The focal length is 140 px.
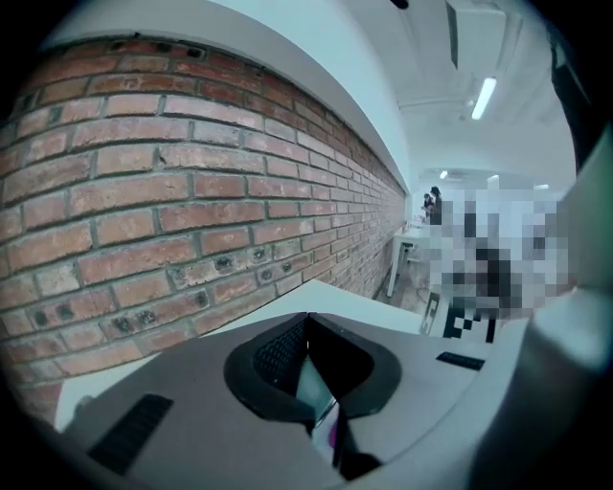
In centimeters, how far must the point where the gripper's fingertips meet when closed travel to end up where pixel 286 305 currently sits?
32.3

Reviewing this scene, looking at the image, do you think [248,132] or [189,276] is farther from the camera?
[248,132]

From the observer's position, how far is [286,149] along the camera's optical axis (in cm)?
38.0

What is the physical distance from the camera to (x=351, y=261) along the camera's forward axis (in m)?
0.834

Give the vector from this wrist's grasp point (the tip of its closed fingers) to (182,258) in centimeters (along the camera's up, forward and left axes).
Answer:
(2.4, 11.8, 24.0)

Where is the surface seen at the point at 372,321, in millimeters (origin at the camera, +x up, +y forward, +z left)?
(-196, 323, -170)

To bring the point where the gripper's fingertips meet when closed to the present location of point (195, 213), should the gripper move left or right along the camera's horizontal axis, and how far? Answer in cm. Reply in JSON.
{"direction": "left", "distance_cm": 21.7}

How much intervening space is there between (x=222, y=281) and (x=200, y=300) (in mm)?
62

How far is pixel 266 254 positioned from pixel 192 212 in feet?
0.670

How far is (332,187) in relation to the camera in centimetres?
58.2

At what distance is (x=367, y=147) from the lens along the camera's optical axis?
2.828 feet

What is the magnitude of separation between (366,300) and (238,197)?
446mm

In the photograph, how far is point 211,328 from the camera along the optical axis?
0.907 feet

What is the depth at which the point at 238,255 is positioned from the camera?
32.0cm

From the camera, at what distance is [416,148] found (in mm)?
2456

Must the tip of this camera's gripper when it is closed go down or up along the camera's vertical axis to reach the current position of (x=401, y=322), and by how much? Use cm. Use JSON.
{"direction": "down", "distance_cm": 14.8}

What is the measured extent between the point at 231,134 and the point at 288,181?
19.6cm

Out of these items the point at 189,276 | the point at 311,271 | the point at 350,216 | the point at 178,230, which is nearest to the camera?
the point at 178,230

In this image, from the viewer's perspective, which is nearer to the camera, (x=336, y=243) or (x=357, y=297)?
(x=357, y=297)

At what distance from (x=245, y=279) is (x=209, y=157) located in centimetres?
28.8

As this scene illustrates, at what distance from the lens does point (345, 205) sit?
686 millimetres

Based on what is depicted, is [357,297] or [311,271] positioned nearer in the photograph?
[357,297]

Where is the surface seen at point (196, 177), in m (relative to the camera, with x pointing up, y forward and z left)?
(0.128, 0.228, 0.207)

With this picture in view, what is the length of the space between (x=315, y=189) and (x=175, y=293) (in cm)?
49.8

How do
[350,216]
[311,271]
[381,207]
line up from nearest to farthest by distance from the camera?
1. [311,271]
2. [350,216]
3. [381,207]

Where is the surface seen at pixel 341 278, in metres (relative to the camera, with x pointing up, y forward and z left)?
(-0.190, 0.757, -0.197)

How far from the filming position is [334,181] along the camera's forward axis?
59.0 cm
